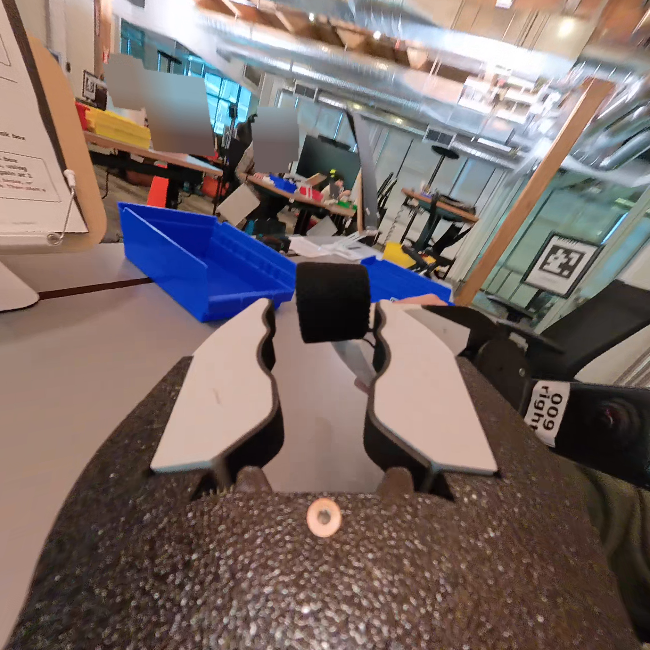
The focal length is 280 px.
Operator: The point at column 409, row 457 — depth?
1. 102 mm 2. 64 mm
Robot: 2.
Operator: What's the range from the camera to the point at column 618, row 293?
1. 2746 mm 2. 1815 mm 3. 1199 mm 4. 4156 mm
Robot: 3.
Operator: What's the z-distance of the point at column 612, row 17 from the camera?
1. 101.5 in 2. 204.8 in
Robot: 1.
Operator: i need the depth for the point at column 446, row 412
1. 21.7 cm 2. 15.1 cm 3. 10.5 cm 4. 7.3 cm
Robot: 4.
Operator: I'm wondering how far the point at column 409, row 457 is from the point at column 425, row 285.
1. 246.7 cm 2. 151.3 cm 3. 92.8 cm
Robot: 3.
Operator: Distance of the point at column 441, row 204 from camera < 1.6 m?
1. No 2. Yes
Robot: 1.
